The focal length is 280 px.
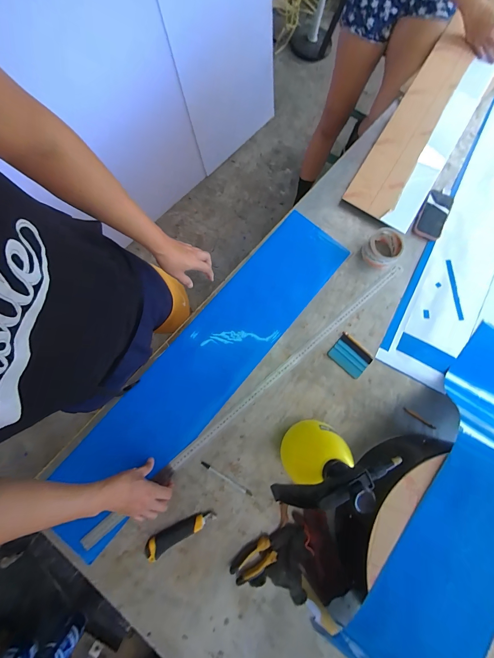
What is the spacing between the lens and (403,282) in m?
0.766

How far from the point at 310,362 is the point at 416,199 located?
6.980 feet

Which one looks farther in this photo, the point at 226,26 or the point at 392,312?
the point at 226,26

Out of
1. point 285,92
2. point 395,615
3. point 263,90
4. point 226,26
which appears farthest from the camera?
point 285,92

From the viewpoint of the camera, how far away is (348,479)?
42.7 centimetres

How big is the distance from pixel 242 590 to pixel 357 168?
1.086m

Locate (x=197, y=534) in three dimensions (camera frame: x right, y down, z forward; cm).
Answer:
(-11.0, 45.6, 61.7)

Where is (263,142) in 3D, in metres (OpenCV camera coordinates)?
(0.101, -1.115, 1.664)

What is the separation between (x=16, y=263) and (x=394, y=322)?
782 millimetres

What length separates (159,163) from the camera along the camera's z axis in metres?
1.361

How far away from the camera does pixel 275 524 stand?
0.641 metres

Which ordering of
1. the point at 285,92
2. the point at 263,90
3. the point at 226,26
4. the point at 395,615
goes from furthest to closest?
the point at 285,92, the point at 263,90, the point at 226,26, the point at 395,615

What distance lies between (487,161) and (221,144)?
1231mm

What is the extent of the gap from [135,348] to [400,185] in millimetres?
824

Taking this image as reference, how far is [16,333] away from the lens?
0.268 m

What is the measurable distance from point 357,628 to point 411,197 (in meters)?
2.493

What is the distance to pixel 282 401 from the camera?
2.258 feet

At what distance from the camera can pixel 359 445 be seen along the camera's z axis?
26.47 inches

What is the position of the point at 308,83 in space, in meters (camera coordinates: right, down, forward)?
(0.377, -1.503, 1.707)

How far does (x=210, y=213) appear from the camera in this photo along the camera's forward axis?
61.84 inches

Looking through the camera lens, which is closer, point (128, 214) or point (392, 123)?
point (128, 214)

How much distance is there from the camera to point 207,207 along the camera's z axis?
1572mm

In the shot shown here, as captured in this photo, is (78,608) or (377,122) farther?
(377,122)
